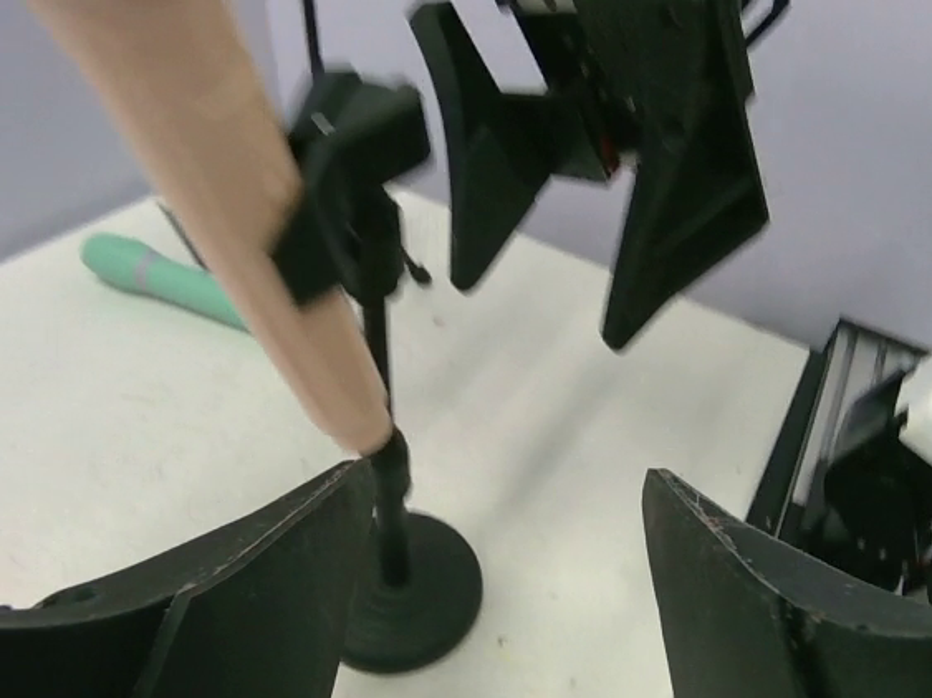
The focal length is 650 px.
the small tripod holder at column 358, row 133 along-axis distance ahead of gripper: 101 millimeters
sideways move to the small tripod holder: Left 46 millimeters
